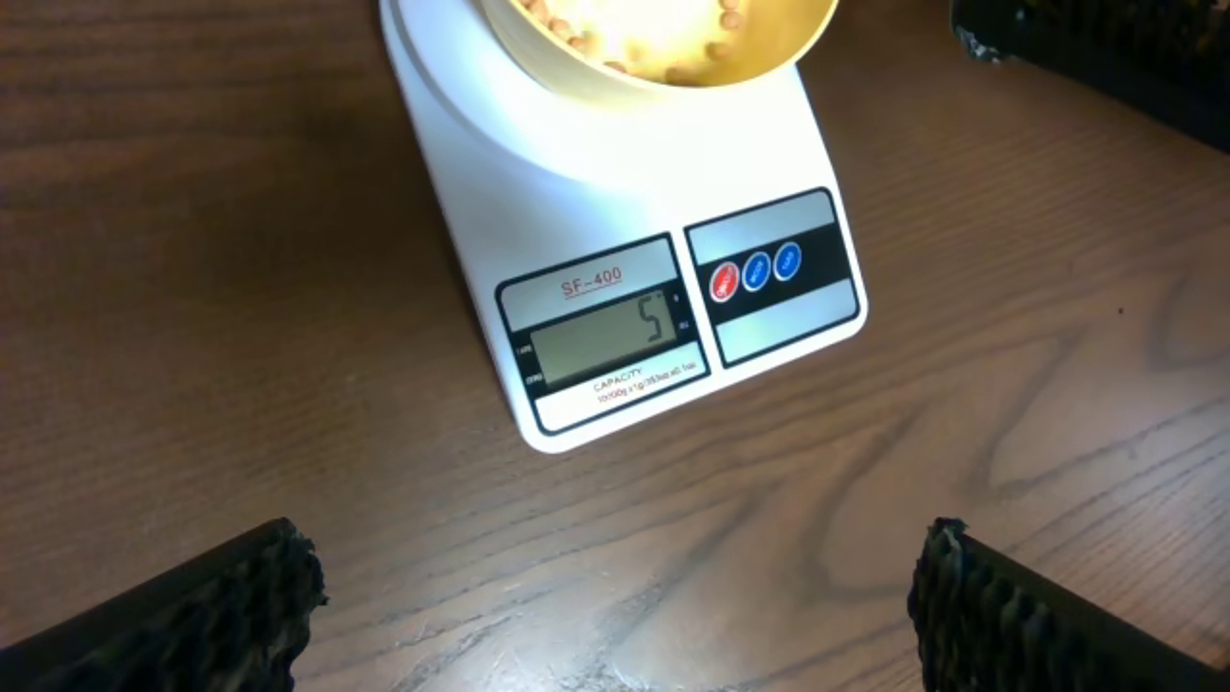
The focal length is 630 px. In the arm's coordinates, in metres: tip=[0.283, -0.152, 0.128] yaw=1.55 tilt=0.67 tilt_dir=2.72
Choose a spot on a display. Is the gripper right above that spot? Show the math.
Display: at (625, 327)
Spot straight below the gripper: (506, 493)
Gap right in the picture: about 0.038 m
Gap up in the picture: about 0.060 m
Picture right, in the arm's axes = (cos(yaw), sin(yaw)) = (cos(1.55), sin(1.55)) = (0.021, 1.000)
Picture up, in the arm's axes = (-sin(yaw), cos(yaw)) = (-1.000, 0.021)
Move = gap right * picture right + gap up * picture up = 0.038 * (0.021, 1.000) + 0.060 * (-1.000, 0.021) = (-0.059, 0.039) m
Target = tip + move = (0.283, -0.152) + (-0.059, 0.039) = (0.224, -0.113) m
Distance to move = sqrt((-0.059)^2 + 0.039^2) = 0.071 m
Lined up (within 0.02 m)? 0.071 >= 0.02, so no
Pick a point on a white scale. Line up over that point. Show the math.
White scale: at (646, 220)
Spot straight below the gripper: (506, 493)
Gap right in the picture: about 0.044 m
Gap up in the picture: about 0.098 m
Picture right, in the arm's axes = (cos(yaw), sin(yaw)) = (cos(1.55), sin(1.55)) = (0.021, 1.000)
Picture up, in the arm's axes = (-sin(yaw), cos(yaw)) = (-1.000, 0.021)
Move = gap right * picture right + gap up * picture up = 0.044 * (0.021, 1.000) + 0.098 * (-1.000, 0.021) = (-0.097, 0.046) m
Target = tip + move = (0.283, -0.152) + (-0.097, 0.046) = (0.186, -0.106) m
Distance to move = sqrt((-0.097)^2 + 0.046^2) = 0.107 m
Lined up already (within 0.02 m)? 0.107 >= 0.02, so no
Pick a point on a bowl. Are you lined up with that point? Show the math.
Bowl: at (792, 31)
Spot straight below the gripper: (506, 493)
Gap right in the picture: about 0.074 m
Gap up in the picture: about 0.146 m
Picture right, in the arm's axes = (cos(yaw), sin(yaw)) = (cos(1.55), sin(1.55)) = (0.021, 1.000)
Picture up, in the arm's axes = (-sin(yaw), cos(yaw)) = (-1.000, 0.021)
Move = gap right * picture right + gap up * picture up = 0.074 * (0.021, 1.000) + 0.146 * (-1.000, 0.021) = (-0.144, 0.077) m
Target = tip + move = (0.283, -0.152) + (-0.144, 0.077) = (0.139, -0.075) m
Distance to move = sqrt((-0.144)^2 + 0.077^2) = 0.163 m
Lined up (within 0.02 m)? 0.163 >= 0.02, so no
